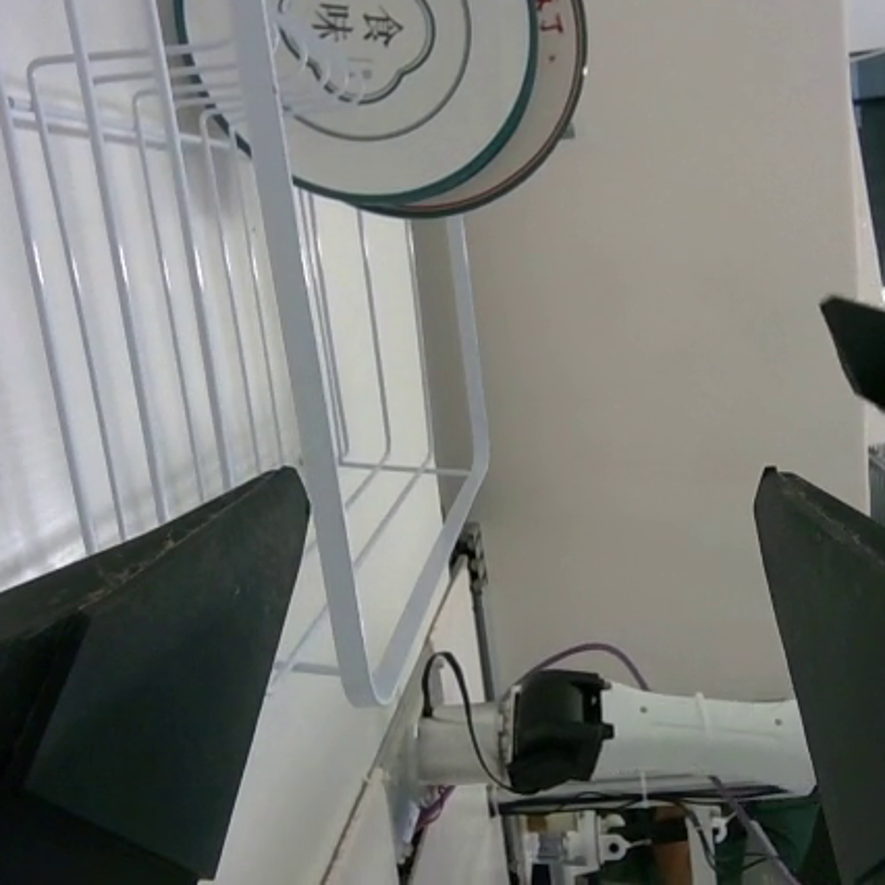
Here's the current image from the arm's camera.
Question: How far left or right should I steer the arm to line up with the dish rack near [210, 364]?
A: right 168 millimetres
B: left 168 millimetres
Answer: B: left 168 millimetres

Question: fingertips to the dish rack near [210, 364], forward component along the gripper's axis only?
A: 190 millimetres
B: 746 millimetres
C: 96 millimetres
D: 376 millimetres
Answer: A: 190 millimetres

